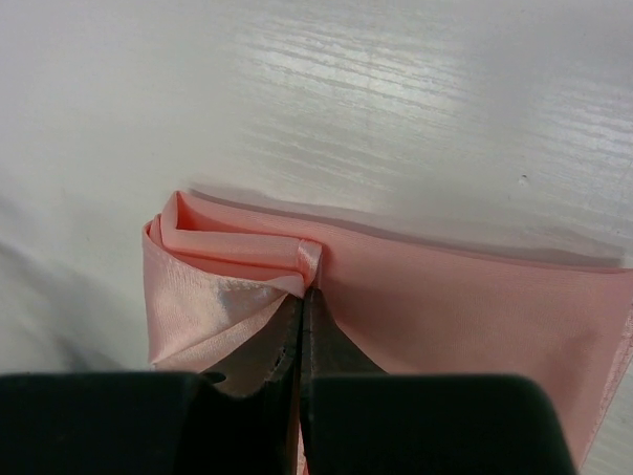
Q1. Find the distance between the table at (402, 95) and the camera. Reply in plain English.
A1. Measured from the camera, the table at (402, 95) is 4.9 in away.

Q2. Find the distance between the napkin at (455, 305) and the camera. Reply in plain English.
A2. Measured from the camera, the napkin at (455, 305) is 5.1 in away.

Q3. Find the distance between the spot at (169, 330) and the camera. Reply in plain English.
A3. Measured from the camera, the spot at (169, 330) is 6.7 in away.

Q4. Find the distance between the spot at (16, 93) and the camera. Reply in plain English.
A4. Measured from the camera, the spot at (16, 93) is 7.3 in away.

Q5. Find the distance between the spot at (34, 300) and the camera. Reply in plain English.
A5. Measured from the camera, the spot at (34, 300) is 9.2 in away.

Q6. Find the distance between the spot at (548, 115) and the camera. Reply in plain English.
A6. Measured from the camera, the spot at (548, 115) is 4.4 in away.

